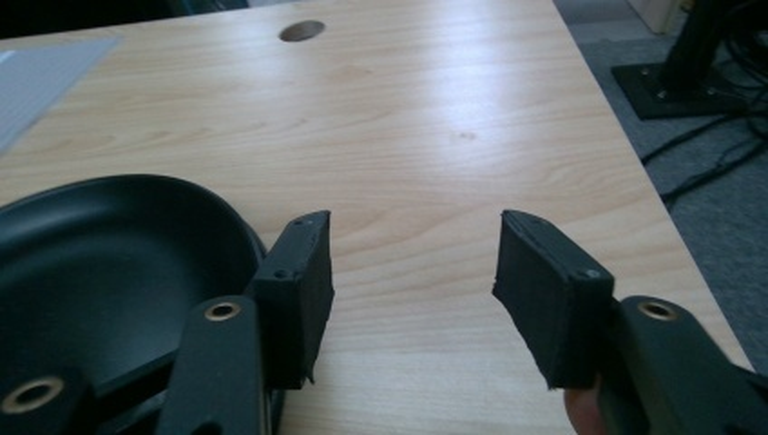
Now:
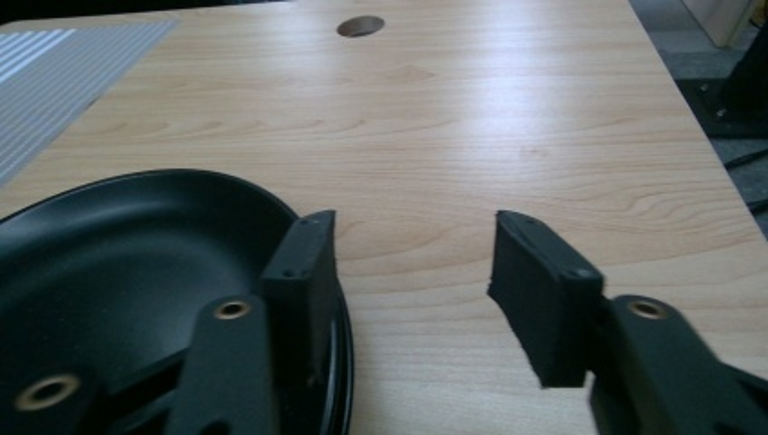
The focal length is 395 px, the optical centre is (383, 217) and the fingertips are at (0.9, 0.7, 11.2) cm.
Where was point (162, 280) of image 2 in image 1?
[108, 281]
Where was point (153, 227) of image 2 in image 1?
[95, 233]
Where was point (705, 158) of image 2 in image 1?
[612, 130]
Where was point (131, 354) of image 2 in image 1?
[83, 354]
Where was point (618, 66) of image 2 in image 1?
[539, 52]
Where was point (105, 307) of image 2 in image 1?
[50, 311]
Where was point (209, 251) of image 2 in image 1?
[155, 250]
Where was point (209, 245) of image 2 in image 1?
[155, 245]
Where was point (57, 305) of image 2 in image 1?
[1, 315]
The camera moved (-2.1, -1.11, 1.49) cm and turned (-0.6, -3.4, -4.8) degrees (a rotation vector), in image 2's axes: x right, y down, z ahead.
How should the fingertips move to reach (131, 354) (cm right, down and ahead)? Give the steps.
In image 1: (83, 354)
Lens distortion: small
With the camera's turn undone = (83, 354) rotated by (0.6, 3.4, 4.8) degrees = (110, 320)
Parallax in y = 320 - 354 = -34 px
Pixels from centre = 320 - 217 = 103 px
Depth = (focal length * move down - pixels from centre * move ahead) / parallax = (395 * (-1.11) - 103 * 1.49) / (-34) = (-438.45 - 153.47) / (-34) = -591.92 / (-34) = 17.4 cm
Right of the camera = (x - centre x) * depth / focal length = (131 - 383) * 17.4 / 395 = -11.1 cm
Down from the camera = (y - centre y) * depth / focal length = (354 - 217) * 17.4 / 395 = 6.0 cm
Offset = (right, down, depth) - fingertips = (-11.1, 6.0, 17.4) - (0.9, 0.7, 11.2) = (-12.0, 5.3, 6.2) cm
Between the fingers? no
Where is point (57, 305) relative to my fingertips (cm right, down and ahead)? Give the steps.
In image 1: (1, 315)
Lens distortion: small
With the camera's turn undone = (1, 315) rotated by (0.6, 3.4, 4.8) degrees = (38, 276)
Parallax in y = 276 - 305 = -29 px
Pixels from centre = 276 - 217 = 59 px
Depth = (focal length * move down - pixels from centre * move ahead) / parallax = (395 * (-1.11) - 59 * 1.49) / (-29) = (-438.45 - 87.91) / (-29) = -526.36 / (-29) = 18.2 cm
Right of the camera: about -15.2 cm
Down from the camera: about 4.1 cm
Offset = (right, down, depth) - fingertips = (-15.2, 4.1, 18.2) - (0.9, 0.7, 11.2) = (-16.1, 3.4, 7.0) cm
Between the fingers? no
